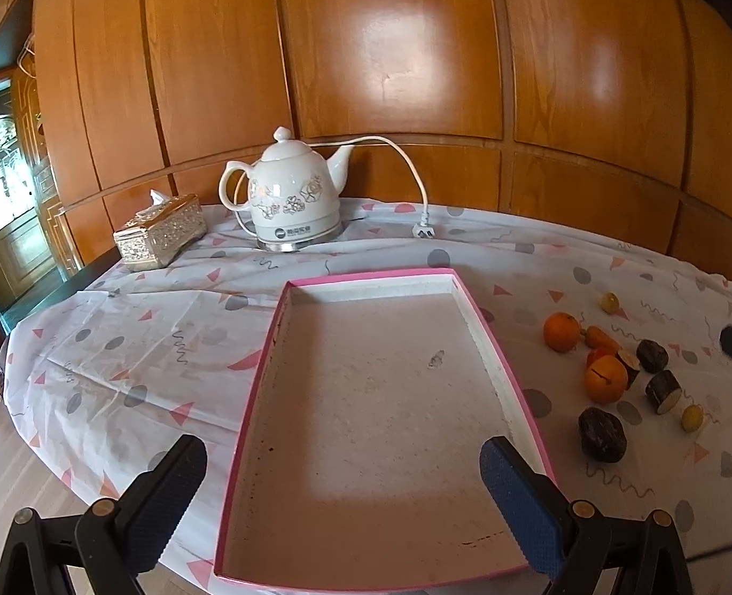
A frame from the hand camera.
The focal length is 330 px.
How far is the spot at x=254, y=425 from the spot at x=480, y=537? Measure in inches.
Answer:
6.6 inches
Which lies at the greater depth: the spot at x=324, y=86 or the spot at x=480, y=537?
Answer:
the spot at x=324, y=86
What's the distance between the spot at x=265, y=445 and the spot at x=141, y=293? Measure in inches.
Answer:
15.8 inches
